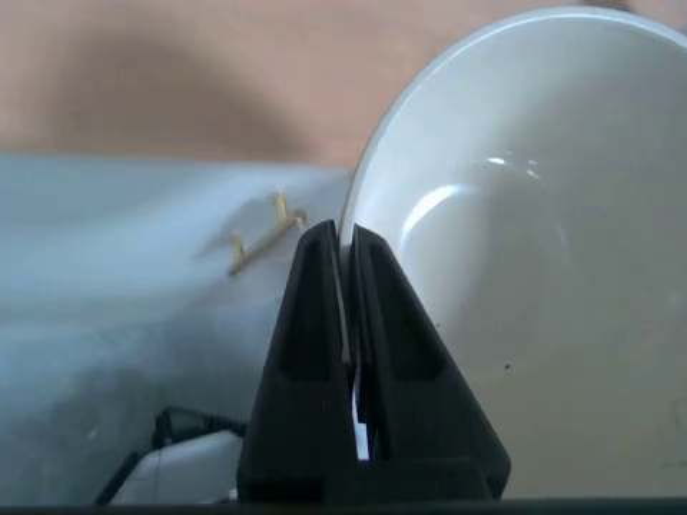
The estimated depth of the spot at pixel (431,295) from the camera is 17.3 cm.
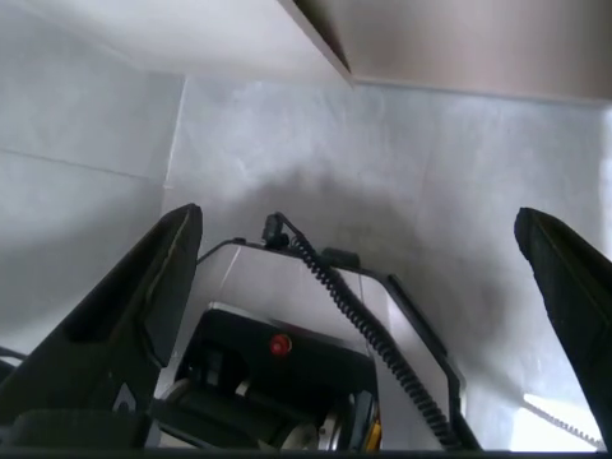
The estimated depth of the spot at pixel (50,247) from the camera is 74.1 cm.
